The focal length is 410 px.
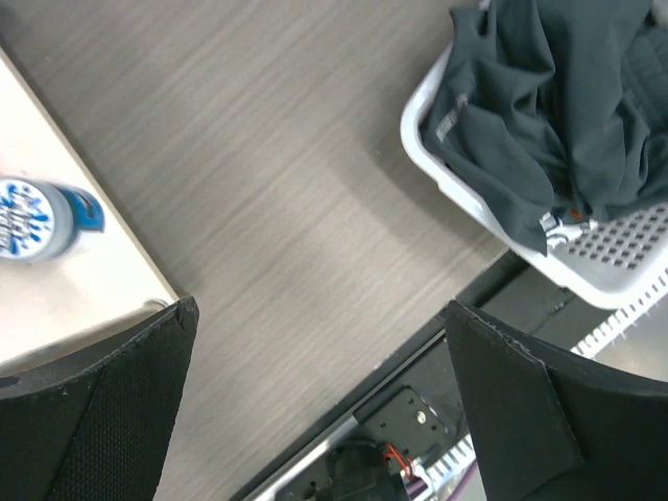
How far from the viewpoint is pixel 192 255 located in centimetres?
44.0

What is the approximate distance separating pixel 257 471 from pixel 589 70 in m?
0.489

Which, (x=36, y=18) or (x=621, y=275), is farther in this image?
(x=36, y=18)

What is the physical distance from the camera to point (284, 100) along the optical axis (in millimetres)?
436

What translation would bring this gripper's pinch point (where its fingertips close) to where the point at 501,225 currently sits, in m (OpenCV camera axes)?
(0.136, -0.040, 0.176)

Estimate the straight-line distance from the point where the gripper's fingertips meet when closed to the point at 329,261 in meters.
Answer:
0.296

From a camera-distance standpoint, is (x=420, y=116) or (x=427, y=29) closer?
(x=420, y=116)

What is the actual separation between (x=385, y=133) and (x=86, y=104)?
1.046 ft

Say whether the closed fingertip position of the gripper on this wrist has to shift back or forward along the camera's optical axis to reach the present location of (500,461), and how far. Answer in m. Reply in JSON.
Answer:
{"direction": "back", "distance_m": 0.047}

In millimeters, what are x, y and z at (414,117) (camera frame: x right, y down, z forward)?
(65, -110, 334)

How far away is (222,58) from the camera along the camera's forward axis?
1.414 feet

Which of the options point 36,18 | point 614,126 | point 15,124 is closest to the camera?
point 614,126

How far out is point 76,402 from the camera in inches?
2.92

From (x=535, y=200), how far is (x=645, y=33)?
15.6cm

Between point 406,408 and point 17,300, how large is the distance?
0.402 metres

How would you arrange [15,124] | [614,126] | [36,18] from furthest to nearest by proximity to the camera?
[36,18] → [15,124] → [614,126]

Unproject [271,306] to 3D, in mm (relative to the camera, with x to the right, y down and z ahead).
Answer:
(-68, 58, 445)

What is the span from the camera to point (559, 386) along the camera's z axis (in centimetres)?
7.7

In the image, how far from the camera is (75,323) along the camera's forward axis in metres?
0.374

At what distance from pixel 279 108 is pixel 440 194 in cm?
19.7

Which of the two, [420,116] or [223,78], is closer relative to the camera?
[420,116]

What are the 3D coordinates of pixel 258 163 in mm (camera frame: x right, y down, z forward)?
(-82, -96, 438)

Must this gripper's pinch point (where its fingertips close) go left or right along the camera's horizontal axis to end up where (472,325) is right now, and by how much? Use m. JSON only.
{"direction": "right", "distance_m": 0.044}

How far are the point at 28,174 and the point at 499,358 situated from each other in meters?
0.426

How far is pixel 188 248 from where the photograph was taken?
1.440ft

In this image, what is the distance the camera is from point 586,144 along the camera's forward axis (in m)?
0.313

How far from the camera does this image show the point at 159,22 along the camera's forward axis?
1.401 feet
